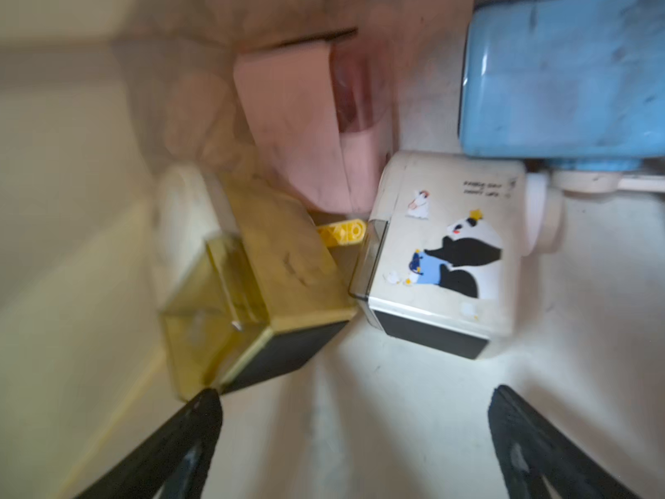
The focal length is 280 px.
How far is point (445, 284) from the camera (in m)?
0.109
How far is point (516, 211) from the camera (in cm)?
11.5
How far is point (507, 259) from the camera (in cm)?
10.7
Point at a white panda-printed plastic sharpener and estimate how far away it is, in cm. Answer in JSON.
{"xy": [463, 215], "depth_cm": 12.0}
